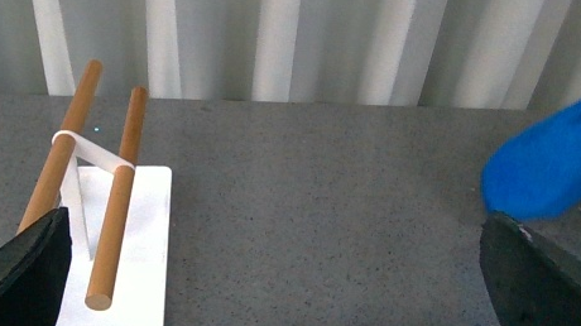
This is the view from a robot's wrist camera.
Measured only along the gripper's pointing direction, how far away from the fingertips is the blue towel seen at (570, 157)? Measure in mm. Looks like 288mm.
Q: lateral offset of the blue towel from the end effector's fingertips. Measure in mm. For the blue towel: 295mm to the right.
